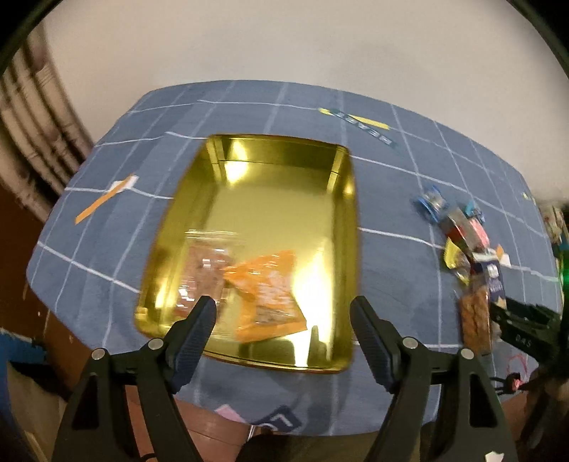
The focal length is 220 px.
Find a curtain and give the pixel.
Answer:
[31, 142]

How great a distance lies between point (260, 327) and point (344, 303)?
8.0 cm

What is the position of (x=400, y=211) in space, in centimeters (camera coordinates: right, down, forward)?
(15.3, -4.0, 25.6)

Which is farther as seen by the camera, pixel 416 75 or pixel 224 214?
pixel 416 75

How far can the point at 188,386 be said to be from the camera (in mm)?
157

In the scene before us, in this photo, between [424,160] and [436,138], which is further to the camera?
[436,138]

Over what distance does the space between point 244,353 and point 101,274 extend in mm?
193

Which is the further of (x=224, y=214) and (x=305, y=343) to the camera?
(x=224, y=214)

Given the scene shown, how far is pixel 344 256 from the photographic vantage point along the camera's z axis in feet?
0.71

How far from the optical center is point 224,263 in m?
0.20

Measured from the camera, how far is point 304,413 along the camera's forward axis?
0.15m

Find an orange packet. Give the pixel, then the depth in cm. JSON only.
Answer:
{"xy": [266, 294], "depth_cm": 18.0}

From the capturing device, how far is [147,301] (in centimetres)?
15.5

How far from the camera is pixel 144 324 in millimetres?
146

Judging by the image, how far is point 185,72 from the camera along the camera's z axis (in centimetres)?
40.0

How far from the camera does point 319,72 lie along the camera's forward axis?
14.88 inches

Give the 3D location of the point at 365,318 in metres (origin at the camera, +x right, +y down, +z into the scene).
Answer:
(0.036, 0.034, 0.088)

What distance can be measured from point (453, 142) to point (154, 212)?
1.975 feet

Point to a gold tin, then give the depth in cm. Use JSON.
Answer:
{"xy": [341, 248], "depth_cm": 22.9}

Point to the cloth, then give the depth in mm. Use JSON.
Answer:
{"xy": [106, 203], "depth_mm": 252}

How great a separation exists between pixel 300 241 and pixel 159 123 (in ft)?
1.23
